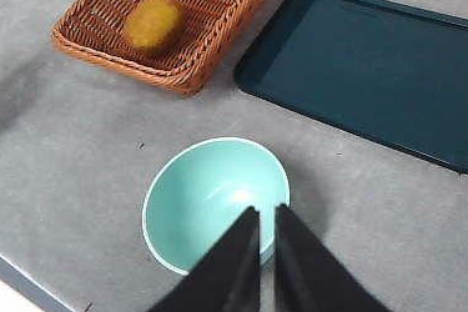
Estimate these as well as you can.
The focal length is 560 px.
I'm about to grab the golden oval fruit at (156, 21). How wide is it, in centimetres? 7 cm
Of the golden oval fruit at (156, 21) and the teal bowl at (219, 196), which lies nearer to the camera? The teal bowl
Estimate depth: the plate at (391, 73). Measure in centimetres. 55 cm
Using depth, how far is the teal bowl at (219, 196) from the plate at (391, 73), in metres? 0.20 m
